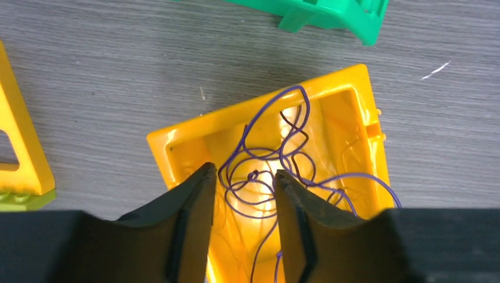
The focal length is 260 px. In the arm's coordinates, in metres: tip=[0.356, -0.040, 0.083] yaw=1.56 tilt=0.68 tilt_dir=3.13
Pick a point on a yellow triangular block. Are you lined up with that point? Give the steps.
Yellow triangular block: pixel (26, 178)
Going straight down, the gripper lands at: (245, 150)
Gap right in the picture ≈ -0.178 m
Gap up in the picture ≈ -0.023 m
Picture right, in the arm's axes = (cos(yaw), sin(yaw)) = (cos(1.56), sin(1.56)) = (0.011, 1.000)
Picture up, in the arm's axes = (-sin(yaw), cos(yaw)) = (-1.000, 0.011)
Move = gap right × picture right + gap up × picture up = -0.178 × (0.011, 1.000) + (-0.023) × (-1.000, 0.011) = (0.021, -0.178) m
Target = tip + move = (0.356, -0.040) + (0.021, -0.178) = (0.377, -0.218) m
Distance to move = √(0.021² + (-0.178)²) = 0.179 m
Lined up (within 0.02 m)? 0.179 ≥ 0.02, so no
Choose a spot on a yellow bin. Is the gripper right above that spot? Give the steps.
Yellow bin: pixel (344, 147)
Going straight down, the gripper lands at: (245, 150)
Gap right in the picture ≈ 0.067 m
Gap up in the picture ≈ 0.011 m
Picture right, in the arm's axes = (cos(yaw), sin(yaw)) = (cos(1.56), sin(1.56)) = (0.011, 1.000)
Picture up, in the arm's axes = (-sin(yaw), cos(yaw)) = (-1.000, 0.011)
Move = gap right × picture right + gap up × picture up = 0.067 × (0.011, 1.000) + 0.011 × (-1.000, 0.011) = (-0.010, 0.067) m
Target = tip + move = (0.356, -0.040) + (-0.010, 0.067) = (0.346, 0.027) m
Distance to move = √((-0.010)² + 0.067²) = 0.068 m
Lined up (within 0.02 m)? 0.068 ≥ 0.02, so no
